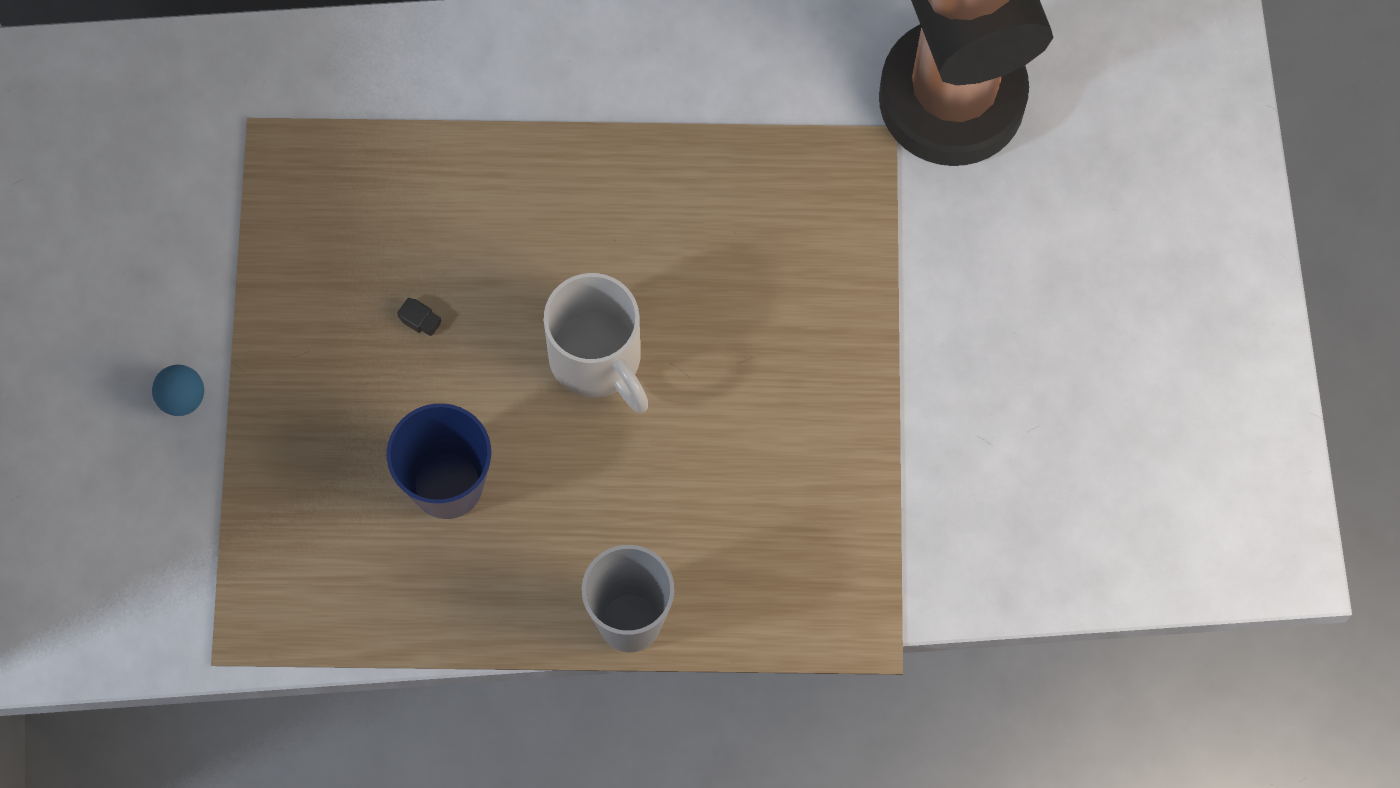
In this image, the depth of pixel (632, 549) is roughly 2.09 metres.
From the lens, the ball at (178, 390) is about 2.19 metres away.
The plug at (418, 317) has a depth from the camera of 2.24 metres.
For pixel (831, 772) versus the mug at (595, 338), closer to the camera is the mug at (595, 338).
The distance between the camera and pixel (429, 312) comes out to 2.24 metres.
